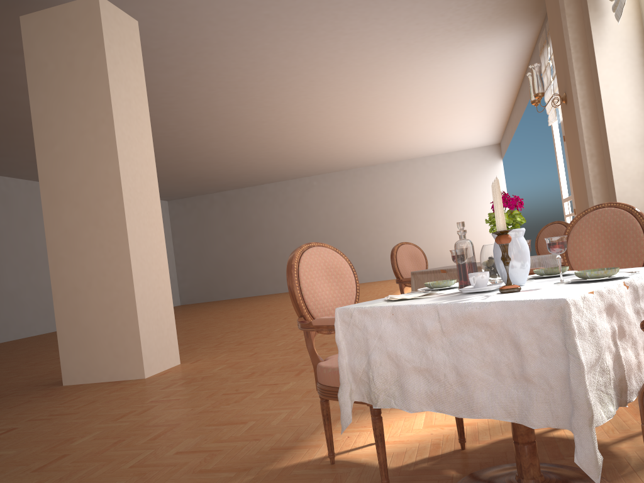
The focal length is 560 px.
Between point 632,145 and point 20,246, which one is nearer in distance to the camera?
point 632,145

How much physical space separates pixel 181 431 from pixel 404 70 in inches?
320

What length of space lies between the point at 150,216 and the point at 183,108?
5.23m

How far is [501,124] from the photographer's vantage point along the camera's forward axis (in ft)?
50.3

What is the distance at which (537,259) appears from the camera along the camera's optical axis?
3983mm

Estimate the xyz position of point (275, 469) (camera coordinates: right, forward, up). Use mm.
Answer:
(-196, 2336, -927)

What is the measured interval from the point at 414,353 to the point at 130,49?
16.9 feet

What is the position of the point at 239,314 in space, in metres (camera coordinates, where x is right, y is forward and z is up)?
(-1.77, 12.01, -1.42)

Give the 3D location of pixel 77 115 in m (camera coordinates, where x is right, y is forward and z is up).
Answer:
(-2.32, 5.29, 1.26)

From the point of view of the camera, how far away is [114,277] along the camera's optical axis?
17.1ft

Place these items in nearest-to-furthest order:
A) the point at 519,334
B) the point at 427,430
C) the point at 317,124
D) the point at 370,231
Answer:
the point at 519,334 < the point at 427,430 < the point at 317,124 < the point at 370,231

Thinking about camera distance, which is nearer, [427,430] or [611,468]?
[611,468]

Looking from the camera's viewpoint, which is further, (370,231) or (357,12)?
(370,231)

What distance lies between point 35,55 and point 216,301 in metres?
15.4

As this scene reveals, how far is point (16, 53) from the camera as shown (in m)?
7.09

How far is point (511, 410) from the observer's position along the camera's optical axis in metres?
1.38

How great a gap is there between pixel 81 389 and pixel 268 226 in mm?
15452

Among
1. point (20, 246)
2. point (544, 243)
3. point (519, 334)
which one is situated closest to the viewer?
point (519, 334)

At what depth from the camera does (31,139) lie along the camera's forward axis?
10949 mm

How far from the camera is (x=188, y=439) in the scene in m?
2.96

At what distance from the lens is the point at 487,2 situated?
24.4 ft

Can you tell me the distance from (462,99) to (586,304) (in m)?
11.7

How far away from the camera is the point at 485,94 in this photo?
1199cm
